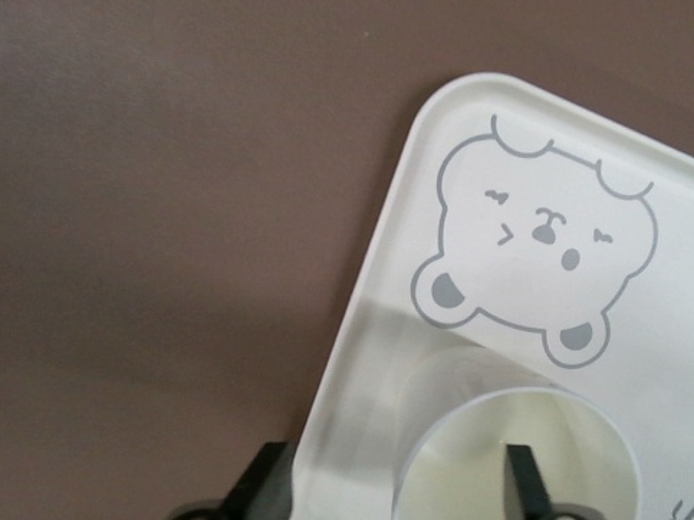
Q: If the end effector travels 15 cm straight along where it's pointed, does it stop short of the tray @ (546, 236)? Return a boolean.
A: False
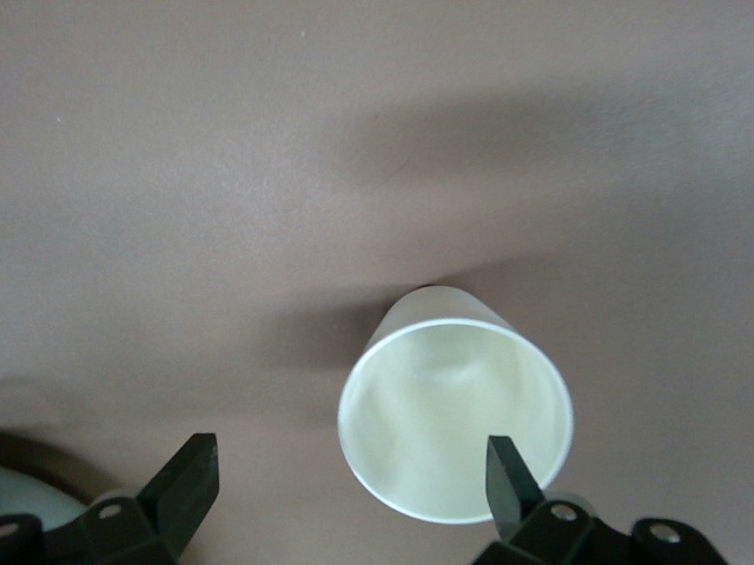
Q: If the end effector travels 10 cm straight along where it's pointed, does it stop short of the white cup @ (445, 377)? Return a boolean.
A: False
